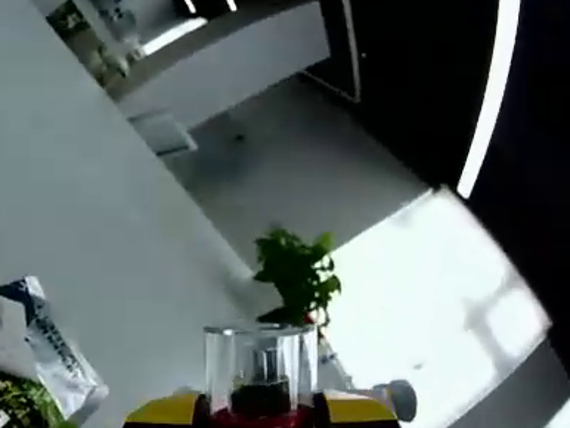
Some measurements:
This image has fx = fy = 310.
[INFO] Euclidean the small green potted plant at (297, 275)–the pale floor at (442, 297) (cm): 175
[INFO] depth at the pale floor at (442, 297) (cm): 219
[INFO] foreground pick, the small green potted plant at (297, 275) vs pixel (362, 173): small green potted plant at (297, 275)
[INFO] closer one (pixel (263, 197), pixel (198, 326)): pixel (198, 326)
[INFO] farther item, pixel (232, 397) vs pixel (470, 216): pixel (470, 216)
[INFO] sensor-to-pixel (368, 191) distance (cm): 277
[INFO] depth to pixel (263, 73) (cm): 274
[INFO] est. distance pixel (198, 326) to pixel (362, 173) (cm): 258
